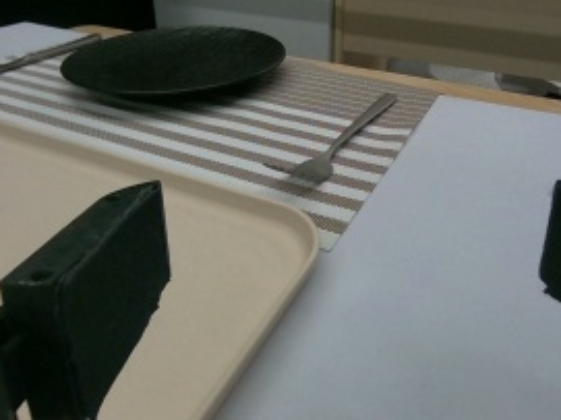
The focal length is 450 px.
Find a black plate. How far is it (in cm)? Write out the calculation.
Pixel: (160, 63)
Endpoints: (63, 75), (281, 45)
Span in pixels = sqrt((281 - 63)^2 + (75 - 45)^2) = 220 px
True span: about 20.2 cm
Distance from the camera = focal length * true span / span in pixels = 450 * 20.2 / 220 = 41.3 cm
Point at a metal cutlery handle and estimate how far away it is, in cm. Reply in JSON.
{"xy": [386, 102], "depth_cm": 38.9}
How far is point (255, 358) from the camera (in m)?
0.17
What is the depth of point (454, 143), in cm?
33.1
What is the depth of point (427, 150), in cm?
32.2
